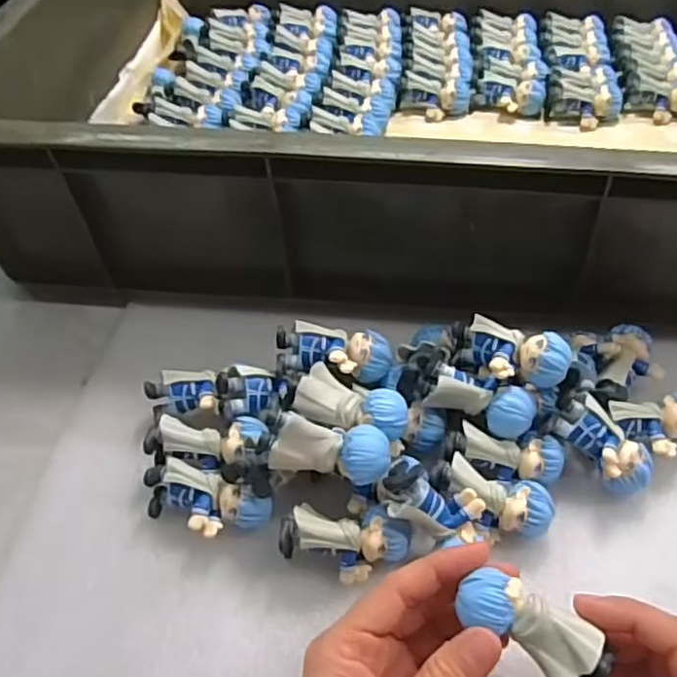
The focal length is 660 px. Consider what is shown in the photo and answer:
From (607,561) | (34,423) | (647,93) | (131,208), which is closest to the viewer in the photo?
(607,561)

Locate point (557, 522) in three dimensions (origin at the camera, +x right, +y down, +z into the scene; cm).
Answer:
(11.7, 9.8, 33.3)

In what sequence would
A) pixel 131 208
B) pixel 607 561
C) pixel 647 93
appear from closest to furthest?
pixel 607 561, pixel 131 208, pixel 647 93

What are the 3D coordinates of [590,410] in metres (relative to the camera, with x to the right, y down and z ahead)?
(0.132, 0.039, 0.330)

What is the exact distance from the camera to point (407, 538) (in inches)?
12.34

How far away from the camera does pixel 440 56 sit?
61.0 cm

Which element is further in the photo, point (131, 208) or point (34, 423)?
point (131, 208)

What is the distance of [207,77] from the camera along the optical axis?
605 millimetres

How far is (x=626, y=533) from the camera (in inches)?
12.75

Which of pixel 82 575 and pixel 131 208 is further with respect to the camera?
pixel 131 208

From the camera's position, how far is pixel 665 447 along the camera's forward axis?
13.13 inches

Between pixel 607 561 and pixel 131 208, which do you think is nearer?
pixel 607 561

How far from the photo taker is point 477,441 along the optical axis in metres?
0.333

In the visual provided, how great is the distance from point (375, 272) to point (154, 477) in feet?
0.683

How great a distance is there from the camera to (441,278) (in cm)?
46.2

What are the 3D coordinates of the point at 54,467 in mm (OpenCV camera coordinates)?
(-155, 75, 383)

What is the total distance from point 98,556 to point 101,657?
5.2cm

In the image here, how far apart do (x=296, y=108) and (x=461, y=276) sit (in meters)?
0.216

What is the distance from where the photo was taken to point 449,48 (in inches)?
24.40

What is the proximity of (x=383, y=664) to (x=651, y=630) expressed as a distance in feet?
0.344

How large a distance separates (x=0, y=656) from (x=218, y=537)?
0.362 feet

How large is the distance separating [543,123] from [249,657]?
48.1 cm

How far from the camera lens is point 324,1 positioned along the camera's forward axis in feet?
2.267
